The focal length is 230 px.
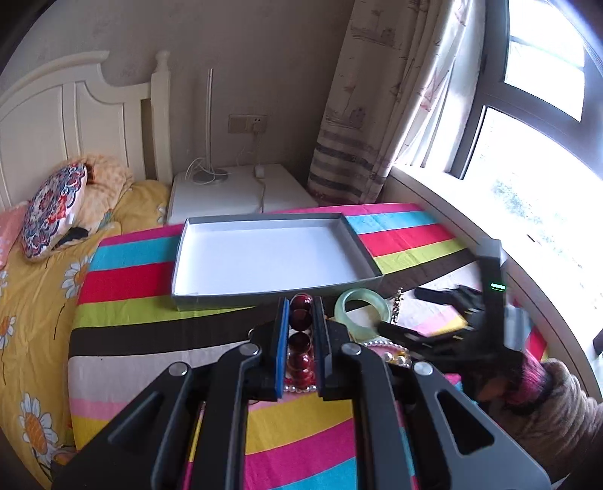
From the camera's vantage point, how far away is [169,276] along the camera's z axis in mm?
309

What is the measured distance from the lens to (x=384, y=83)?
2.014 feet

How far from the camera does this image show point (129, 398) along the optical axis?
164mm

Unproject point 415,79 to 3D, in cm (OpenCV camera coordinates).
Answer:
(31.4, -46.3, 45.5)

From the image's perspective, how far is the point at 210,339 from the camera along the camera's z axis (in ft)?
0.818

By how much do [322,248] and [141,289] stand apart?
0.306 metres

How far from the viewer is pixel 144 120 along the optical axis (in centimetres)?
66.8

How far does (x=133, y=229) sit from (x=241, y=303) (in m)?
0.567

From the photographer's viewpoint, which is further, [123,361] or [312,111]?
[312,111]

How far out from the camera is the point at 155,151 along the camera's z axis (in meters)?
0.757

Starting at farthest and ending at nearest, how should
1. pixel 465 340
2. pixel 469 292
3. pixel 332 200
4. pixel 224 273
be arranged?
pixel 332 200, pixel 224 273, pixel 469 292, pixel 465 340

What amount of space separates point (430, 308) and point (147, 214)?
2.683 ft

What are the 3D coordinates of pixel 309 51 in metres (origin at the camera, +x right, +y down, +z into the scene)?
(0.037, -0.859, 0.745)

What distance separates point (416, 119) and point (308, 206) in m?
0.471

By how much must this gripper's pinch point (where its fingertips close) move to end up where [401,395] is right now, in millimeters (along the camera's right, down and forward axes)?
(33, 12, -72)

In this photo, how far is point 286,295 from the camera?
297 millimetres

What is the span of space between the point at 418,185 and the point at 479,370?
0.593m

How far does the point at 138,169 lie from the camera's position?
77.7cm

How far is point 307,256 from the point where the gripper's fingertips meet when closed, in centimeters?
25.5

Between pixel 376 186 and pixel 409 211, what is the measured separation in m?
0.161

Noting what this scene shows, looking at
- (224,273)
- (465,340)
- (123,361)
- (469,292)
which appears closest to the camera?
(465,340)

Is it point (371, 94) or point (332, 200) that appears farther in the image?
point (332, 200)

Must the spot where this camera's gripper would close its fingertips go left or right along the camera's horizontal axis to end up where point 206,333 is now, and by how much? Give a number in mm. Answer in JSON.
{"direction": "left", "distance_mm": 114}

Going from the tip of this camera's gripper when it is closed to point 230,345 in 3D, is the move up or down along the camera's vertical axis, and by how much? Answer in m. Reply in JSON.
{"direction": "down", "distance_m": 0.079}

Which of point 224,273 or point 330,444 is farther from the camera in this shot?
point 224,273

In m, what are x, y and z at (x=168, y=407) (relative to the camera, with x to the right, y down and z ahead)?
(-0.036, 0.044, 0.045)

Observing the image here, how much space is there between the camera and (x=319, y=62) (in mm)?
797
